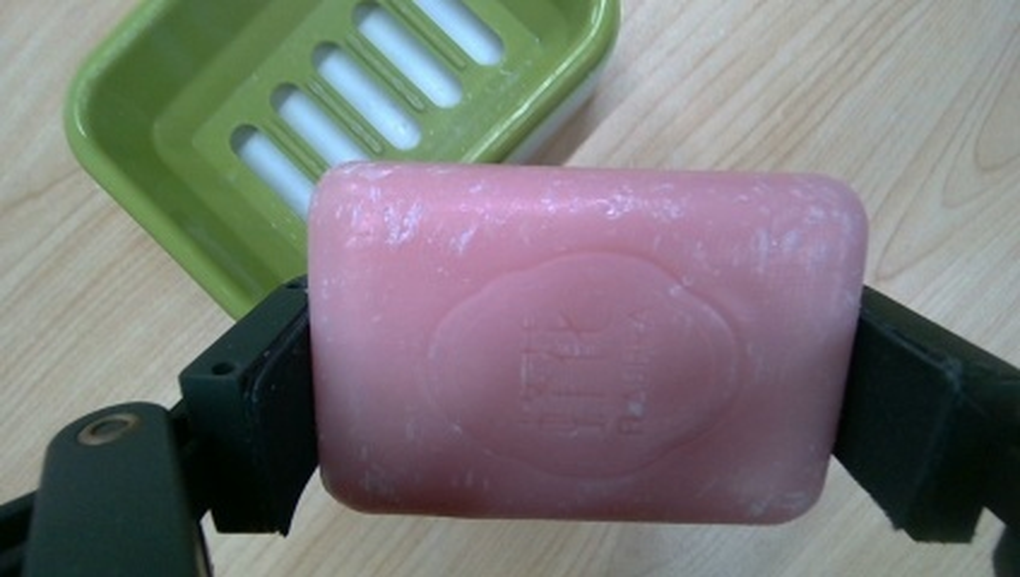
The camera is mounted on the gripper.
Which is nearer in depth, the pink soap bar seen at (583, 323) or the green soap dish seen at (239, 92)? The pink soap bar.
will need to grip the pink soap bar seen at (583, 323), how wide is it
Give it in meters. 0.049 m.
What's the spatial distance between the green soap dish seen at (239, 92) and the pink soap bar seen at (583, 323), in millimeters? 134 mm.
